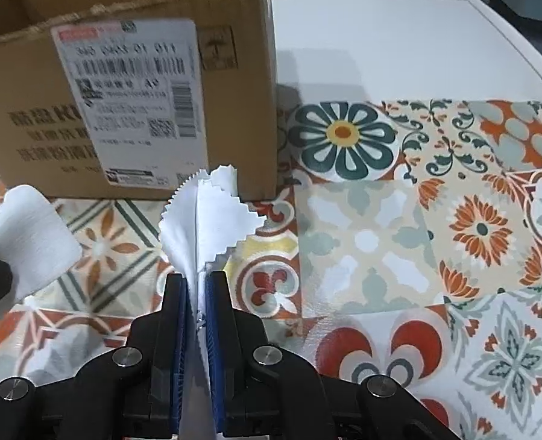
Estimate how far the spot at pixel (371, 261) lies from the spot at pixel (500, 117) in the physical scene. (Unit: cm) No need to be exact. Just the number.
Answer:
21
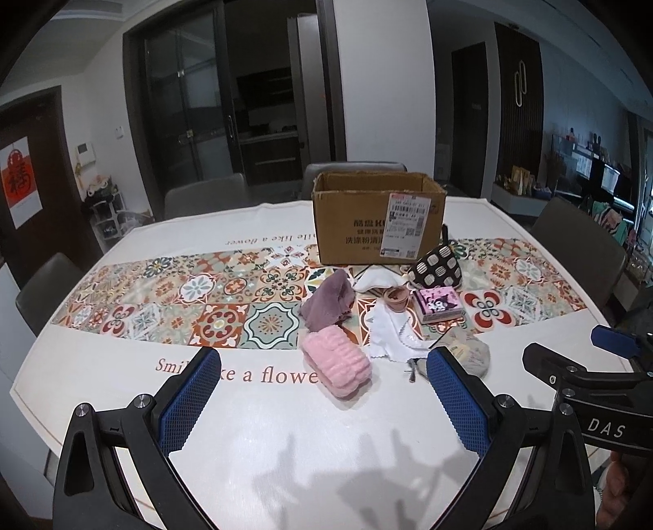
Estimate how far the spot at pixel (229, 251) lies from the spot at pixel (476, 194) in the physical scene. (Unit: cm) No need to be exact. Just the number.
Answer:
309
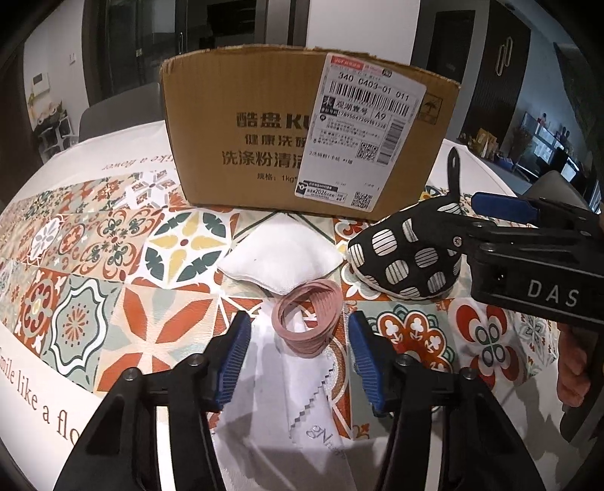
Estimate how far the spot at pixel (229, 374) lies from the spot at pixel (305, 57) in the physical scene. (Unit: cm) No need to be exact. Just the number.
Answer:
18
